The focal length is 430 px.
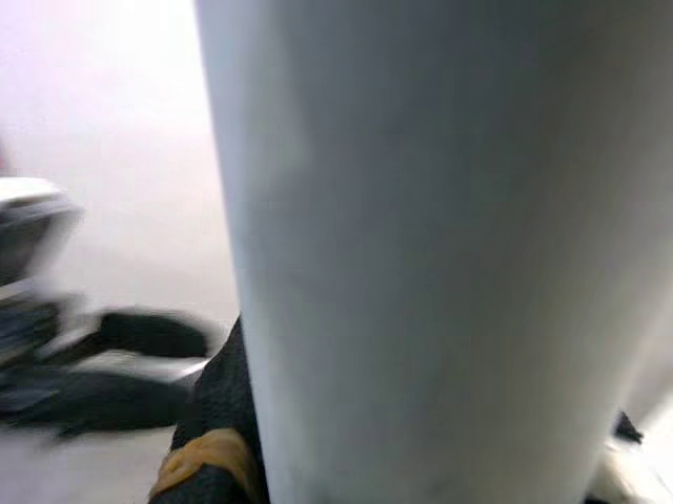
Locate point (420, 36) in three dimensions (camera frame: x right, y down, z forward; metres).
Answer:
(0.007, -0.019, 0.039)

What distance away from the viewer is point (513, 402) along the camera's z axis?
53 millimetres

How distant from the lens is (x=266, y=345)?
0.061 meters

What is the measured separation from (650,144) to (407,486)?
0.052m

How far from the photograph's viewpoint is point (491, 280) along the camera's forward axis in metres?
0.046

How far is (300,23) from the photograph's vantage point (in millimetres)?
42

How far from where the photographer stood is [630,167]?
44 millimetres

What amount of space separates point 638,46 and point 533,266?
2.3 cm

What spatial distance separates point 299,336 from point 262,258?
11 mm

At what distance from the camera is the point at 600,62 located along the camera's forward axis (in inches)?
1.58

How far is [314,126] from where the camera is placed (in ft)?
0.148

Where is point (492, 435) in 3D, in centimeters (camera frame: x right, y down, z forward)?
(2.0, 2.5, 5.5)

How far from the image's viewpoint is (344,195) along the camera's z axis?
0.152 feet

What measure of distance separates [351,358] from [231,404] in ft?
0.093

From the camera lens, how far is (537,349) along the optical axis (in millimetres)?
50

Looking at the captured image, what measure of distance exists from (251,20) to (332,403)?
0.047 metres

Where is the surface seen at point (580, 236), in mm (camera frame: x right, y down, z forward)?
(26, -1, 45)

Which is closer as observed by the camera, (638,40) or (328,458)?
(638,40)
